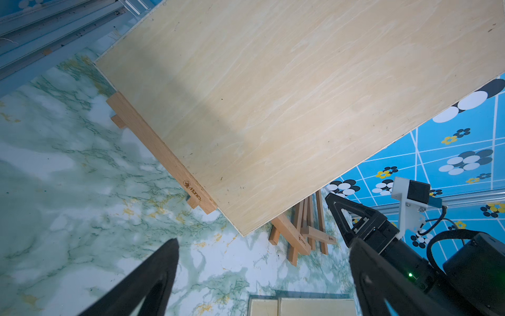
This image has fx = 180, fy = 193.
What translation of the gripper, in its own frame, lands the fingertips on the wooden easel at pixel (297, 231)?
Right 92 mm, down 286 mm, forward 247 mm.
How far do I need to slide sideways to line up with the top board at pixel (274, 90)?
Right 17 mm.
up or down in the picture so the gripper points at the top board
Up.
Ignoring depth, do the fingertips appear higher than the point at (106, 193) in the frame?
No.
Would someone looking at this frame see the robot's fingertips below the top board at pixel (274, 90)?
Yes.
